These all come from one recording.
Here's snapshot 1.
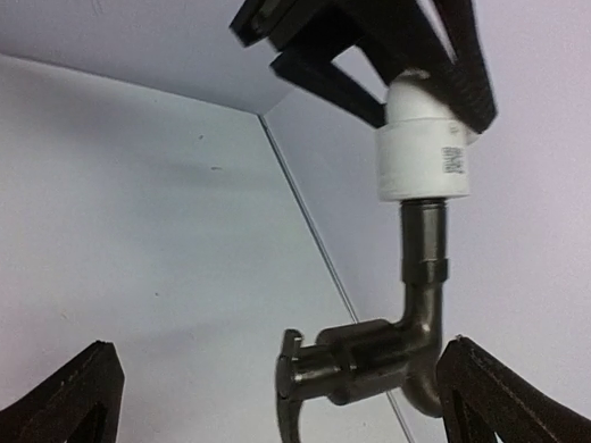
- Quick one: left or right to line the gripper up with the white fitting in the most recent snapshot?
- right
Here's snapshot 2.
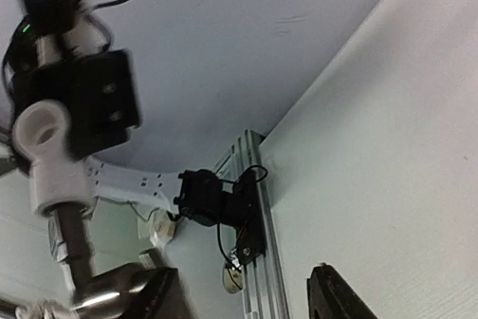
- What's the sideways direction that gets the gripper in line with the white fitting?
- left
